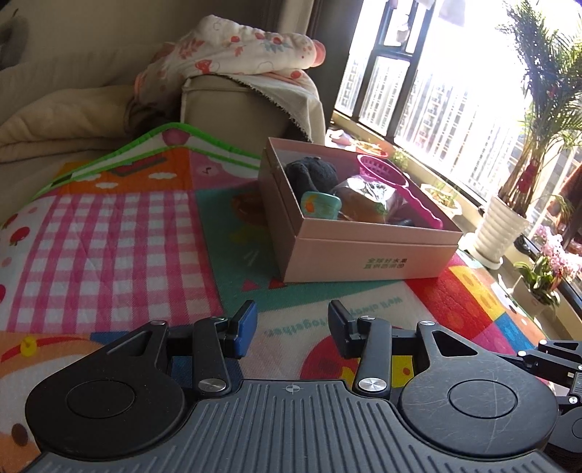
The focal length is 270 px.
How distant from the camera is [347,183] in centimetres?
27.9

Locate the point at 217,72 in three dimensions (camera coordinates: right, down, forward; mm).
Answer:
(-134, -302, 411)

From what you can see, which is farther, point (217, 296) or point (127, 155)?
point (127, 155)

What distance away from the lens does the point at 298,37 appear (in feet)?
1.482

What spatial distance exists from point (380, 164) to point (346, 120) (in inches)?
118.13

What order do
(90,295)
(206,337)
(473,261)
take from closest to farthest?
(206,337) < (90,295) < (473,261)

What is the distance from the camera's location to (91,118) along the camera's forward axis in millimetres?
434

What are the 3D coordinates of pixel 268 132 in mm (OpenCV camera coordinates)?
(-39, -189, 450)

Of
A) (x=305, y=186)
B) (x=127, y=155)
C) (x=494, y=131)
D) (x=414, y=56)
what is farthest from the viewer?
(x=414, y=56)

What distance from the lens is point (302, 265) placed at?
0.230 m

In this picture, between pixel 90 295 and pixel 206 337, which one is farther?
pixel 90 295

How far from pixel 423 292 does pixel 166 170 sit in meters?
0.371

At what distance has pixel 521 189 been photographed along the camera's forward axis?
113.2 cm

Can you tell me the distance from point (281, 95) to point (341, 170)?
161 mm

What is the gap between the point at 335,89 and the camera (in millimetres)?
995

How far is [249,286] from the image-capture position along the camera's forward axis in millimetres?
228

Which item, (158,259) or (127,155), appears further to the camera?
(127,155)

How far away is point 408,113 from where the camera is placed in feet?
7.823

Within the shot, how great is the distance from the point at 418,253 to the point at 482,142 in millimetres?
2253

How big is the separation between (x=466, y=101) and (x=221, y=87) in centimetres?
236.4

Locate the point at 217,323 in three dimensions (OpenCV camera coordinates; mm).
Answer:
(-28, 31, 97)

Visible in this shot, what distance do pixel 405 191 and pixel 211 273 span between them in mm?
241

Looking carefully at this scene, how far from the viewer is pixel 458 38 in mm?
1585
